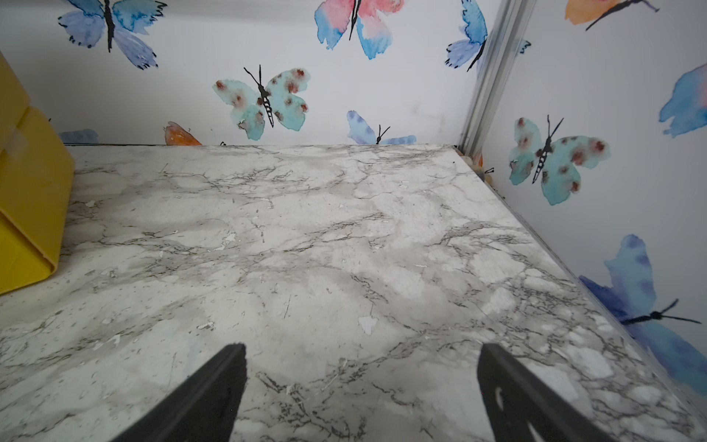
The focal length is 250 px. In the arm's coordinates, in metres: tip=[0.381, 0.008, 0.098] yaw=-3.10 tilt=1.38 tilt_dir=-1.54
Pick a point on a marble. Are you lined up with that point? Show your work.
Marble: pixel (352, 258)
Where the gripper would land if lowered vertically: (346, 433)
Gap right in the picture ≈ 0.000 m
Gap up in the picture ≈ 0.130 m
Picture right, in the arm's axes = (cos(yaw), sin(yaw)) = (cos(-3.10), sin(-3.10)) = (-0.999, -0.042)
Picture up, in the arm's axes = (-sin(yaw), cos(yaw)) = (0.042, -0.999)
Move = gap right * picture right + gap up * picture up = 0.000 * (-0.999, -0.042) + 0.130 * (0.042, -0.999) = (0.005, -0.130) m
Goal = tip + move = (0.381, 0.008) + (0.005, -0.130) = (0.386, -0.122) m
Length of the move = sqrt(0.005^2 + (-0.130)^2) = 0.130 m
Lined up (within 0.02 m)? 0.130 >= 0.02, so no
